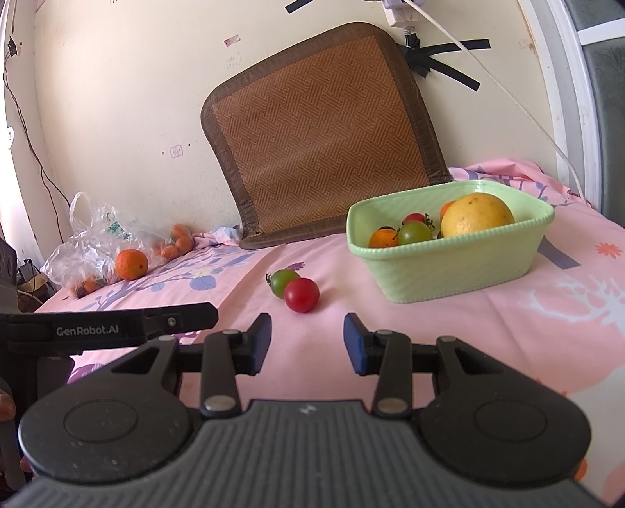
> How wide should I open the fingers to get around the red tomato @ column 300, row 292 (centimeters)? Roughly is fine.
3 centimeters
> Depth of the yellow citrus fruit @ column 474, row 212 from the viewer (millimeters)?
184 millimeters
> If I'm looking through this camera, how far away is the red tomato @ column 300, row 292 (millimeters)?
237 millimeters
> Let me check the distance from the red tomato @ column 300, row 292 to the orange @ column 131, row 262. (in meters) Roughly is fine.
0.41 meters
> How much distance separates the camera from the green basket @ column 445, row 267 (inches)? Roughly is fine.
7 inches
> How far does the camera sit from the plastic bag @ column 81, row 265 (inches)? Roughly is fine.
21 inches
